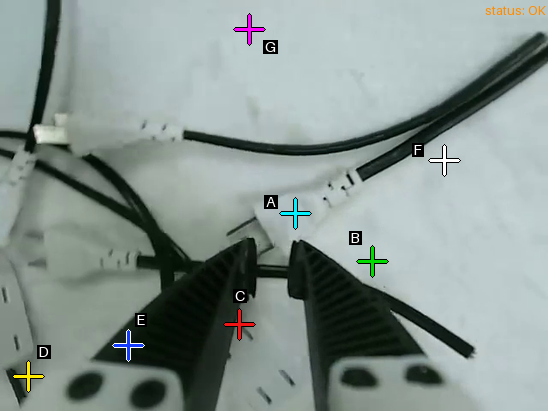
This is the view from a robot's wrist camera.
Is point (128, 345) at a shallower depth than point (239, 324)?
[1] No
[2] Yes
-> [2]
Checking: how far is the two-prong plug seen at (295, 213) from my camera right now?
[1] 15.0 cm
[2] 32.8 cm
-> [1]
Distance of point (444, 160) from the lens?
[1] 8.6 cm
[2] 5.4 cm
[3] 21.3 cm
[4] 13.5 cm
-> [4]
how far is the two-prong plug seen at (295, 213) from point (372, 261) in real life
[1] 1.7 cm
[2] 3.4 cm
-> [2]
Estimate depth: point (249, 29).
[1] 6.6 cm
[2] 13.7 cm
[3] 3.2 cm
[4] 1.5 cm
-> [2]
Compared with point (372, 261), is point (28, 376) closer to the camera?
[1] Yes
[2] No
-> [2]
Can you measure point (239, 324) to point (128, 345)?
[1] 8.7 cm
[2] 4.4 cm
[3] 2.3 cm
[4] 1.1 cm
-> [1]
